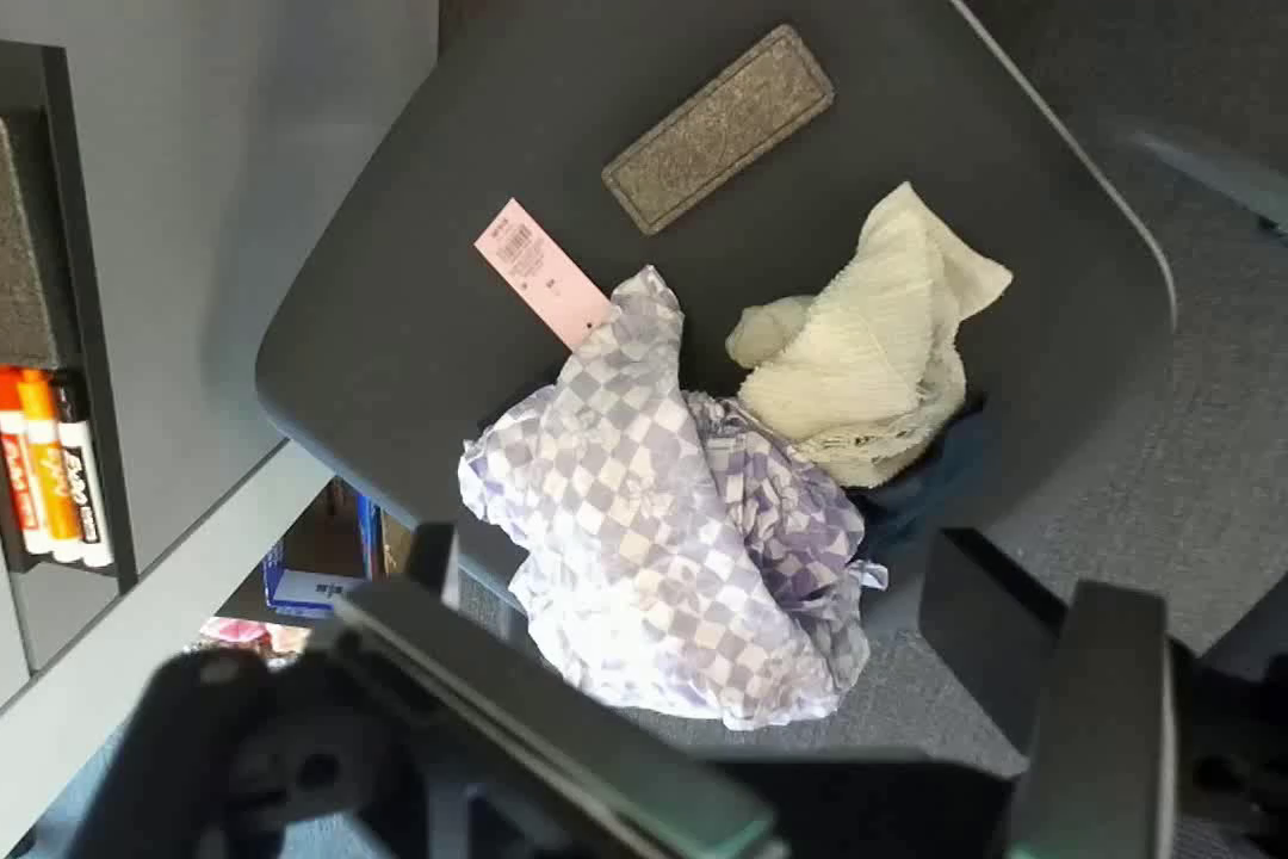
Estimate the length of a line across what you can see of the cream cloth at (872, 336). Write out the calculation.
True span ≈ 14.3 cm
Edge pixels: (785, 436), (958, 238)
Span in pixels = sqrt((958 - 785)^2 + (436 - 238)^2) = 263 px
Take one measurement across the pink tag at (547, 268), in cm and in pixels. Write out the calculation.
True span ≈ 4.0 cm
Edge pixels: (520, 294), (564, 253)
Span in pixels = sqrt((564 - 520)^2 + (294 - 253)^2) = 60 px
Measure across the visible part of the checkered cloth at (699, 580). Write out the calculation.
True span ≈ 25.9 cm
Edge pixels: (538, 391), (815, 717)
Span in pixels = sqrt((815 - 538)^2 + (717 - 391)^2) = 428 px
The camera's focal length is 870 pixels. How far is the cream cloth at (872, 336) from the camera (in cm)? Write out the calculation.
Distance from the camera = focal length * true span / span in pixels = 870 * 14.3 / 263 = 47.3 cm
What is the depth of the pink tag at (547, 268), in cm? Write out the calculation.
Distance from the camera = focal length * true span / span in pixels = 870 * 4.0 / 60 = 58.0 cm
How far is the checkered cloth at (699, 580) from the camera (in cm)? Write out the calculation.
Distance from the camera = focal length * true span / span in pixels = 870 * 25.9 / 428 = 52.6 cm
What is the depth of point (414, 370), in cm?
63.1
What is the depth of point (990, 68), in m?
0.46
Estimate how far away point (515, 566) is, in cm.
67.7
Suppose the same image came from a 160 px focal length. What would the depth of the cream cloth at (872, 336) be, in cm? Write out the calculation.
Distance from the camera = focal length * true span / span in pixels = 160 * 14.3 / 263 = 8.7 cm
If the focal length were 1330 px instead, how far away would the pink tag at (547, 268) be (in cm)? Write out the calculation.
Distance from the camera = focal length * true span / span in pixels = 1330 * 4.0 / 60 = 88.7 cm
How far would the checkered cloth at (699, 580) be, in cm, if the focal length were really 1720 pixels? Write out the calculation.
Distance from the camera = focal length * true span / span in pixels = 1720 * 25.9 / 428 = 104.1 cm
